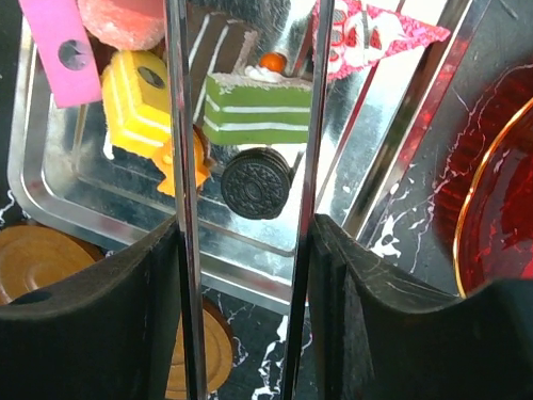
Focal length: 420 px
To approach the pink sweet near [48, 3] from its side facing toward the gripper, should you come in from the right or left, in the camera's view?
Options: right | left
right
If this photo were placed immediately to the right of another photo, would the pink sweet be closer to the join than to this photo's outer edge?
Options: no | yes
yes
